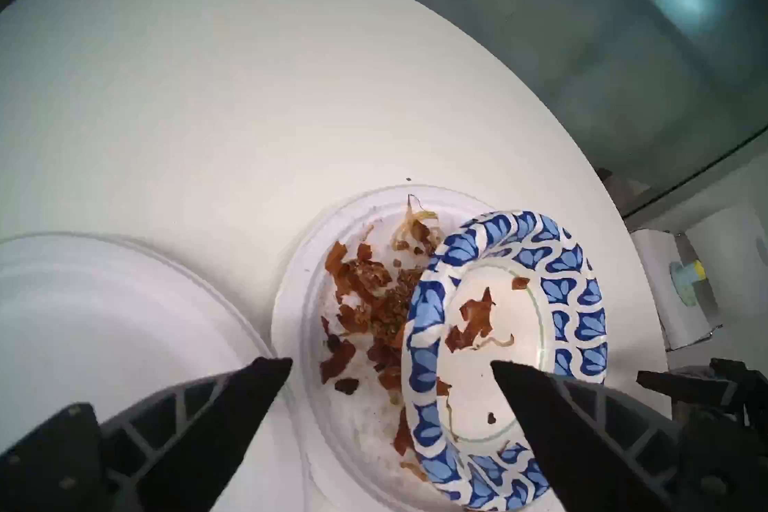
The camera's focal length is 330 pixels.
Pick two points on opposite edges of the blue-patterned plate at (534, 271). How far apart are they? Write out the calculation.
True size: about 17.1 cm
Opposite edges: (504, 212), (504, 510)
Size in pixels = 510 - 212 = 298 px
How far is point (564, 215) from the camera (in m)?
0.389
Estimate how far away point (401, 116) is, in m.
0.330
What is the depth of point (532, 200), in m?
0.371
